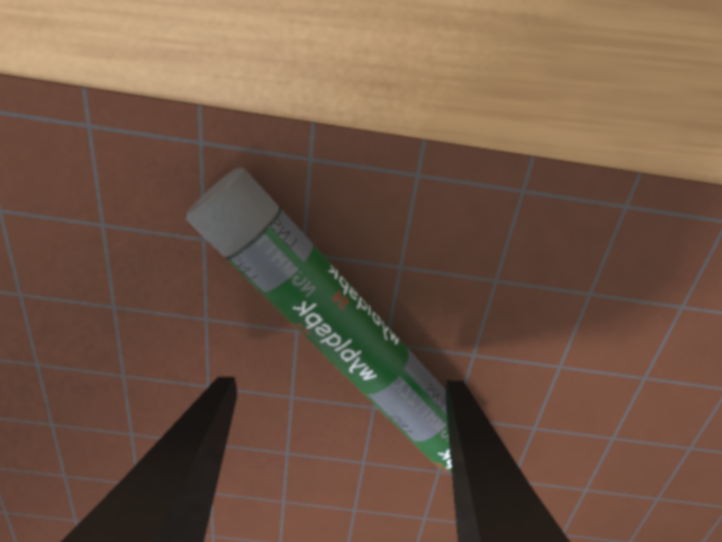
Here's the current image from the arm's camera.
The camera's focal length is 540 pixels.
If you measured straight from the marker at pixel [323, 308] to the point at [589, 520] with a ruler, what would you get? Round it.
=> 14 cm
How far does the point at [399, 79] lie from the point of view of this shot? Round it.
=> 12 cm
What is the distance between the camera and the point at [144, 216]? Round it.
=> 15 cm
Along the viewing direction, how far away is the point at [589, 520]? Round it.
=> 20 cm
Compute the depth of the marker at pixel [323, 308] in camera coordinates. Round it.
=> 14 cm
